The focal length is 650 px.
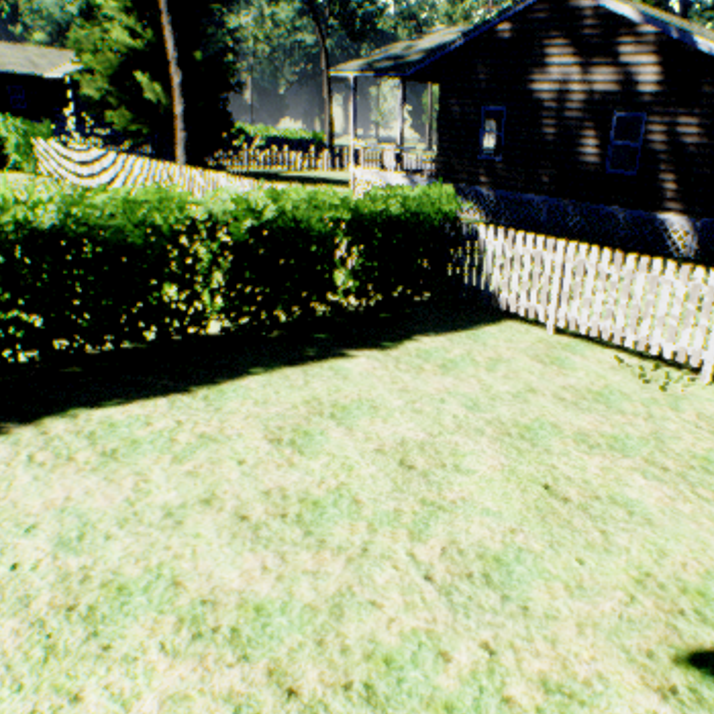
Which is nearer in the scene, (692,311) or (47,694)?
(47,694)

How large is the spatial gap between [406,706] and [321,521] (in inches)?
73.1

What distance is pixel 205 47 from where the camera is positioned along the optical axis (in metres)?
75.5

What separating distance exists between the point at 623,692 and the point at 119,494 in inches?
155

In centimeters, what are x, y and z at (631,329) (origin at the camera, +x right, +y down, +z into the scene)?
(380, -37, 861)

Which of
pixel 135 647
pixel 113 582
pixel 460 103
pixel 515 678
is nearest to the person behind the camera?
pixel 515 678

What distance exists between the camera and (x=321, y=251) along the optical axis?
403 inches

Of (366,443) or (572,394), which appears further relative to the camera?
(572,394)

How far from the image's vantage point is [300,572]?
431 centimetres

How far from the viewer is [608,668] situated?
337 centimetres

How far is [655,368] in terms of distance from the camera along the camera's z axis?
8215mm

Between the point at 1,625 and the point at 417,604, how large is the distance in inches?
93.4

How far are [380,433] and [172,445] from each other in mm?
1875

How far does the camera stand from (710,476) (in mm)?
5492

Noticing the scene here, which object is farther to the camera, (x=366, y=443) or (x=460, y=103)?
(x=460, y=103)

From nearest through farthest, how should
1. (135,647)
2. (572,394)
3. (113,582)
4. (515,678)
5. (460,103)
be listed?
(515,678) → (135,647) → (113,582) → (572,394) → (460,103)

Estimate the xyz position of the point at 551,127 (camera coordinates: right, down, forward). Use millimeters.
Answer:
(5989, -6843, 19906)

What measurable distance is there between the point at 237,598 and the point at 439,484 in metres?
2.00

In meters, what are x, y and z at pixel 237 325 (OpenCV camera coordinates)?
(-1.62, -0.38, 9.80)

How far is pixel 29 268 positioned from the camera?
23.6 feet

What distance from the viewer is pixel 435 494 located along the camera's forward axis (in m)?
5.24

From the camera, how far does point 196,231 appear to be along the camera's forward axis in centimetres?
821

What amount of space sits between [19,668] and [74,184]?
24.9m
